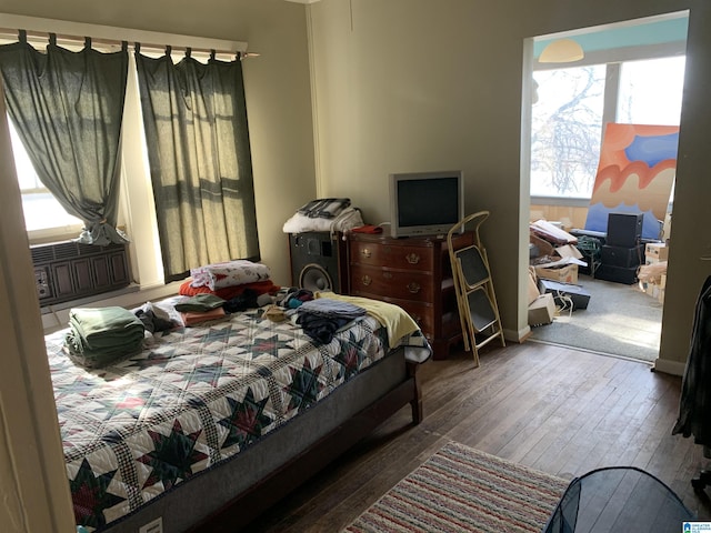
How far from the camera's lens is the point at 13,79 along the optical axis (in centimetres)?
299

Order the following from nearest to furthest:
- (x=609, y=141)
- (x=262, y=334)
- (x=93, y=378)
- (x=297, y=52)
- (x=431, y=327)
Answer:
(x=93, y=378) < (x=262, y=334) < (x=431, y=327) < (x=297, y=52) < (x=609, y=141)

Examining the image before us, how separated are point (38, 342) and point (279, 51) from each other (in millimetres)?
4262

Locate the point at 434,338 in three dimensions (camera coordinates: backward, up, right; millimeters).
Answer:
(-3885, -501, 555)

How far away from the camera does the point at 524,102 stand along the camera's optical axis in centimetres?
375

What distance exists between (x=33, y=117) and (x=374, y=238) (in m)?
2.24

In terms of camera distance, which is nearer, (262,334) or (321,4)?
(262,334)

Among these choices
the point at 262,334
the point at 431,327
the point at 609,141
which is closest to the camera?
the point at 262,334

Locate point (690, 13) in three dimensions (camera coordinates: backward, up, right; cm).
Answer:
(-306, 139, 184)

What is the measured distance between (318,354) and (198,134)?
217 cm

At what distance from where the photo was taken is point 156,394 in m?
2.02

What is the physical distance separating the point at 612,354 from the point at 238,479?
2786 millimetres

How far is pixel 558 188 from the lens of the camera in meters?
6.58

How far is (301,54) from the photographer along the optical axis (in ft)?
15.2

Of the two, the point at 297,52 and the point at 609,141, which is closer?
the point at 297,52

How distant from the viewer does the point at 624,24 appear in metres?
3.37

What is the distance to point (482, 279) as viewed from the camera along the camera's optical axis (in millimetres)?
3943

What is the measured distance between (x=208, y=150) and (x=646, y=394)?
323 centimetres

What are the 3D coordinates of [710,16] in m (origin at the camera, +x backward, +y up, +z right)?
(-3.00, 1.35, 1.91)

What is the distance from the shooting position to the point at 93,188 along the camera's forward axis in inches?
132

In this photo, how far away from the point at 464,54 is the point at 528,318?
6.64 feet

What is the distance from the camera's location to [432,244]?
148 inches
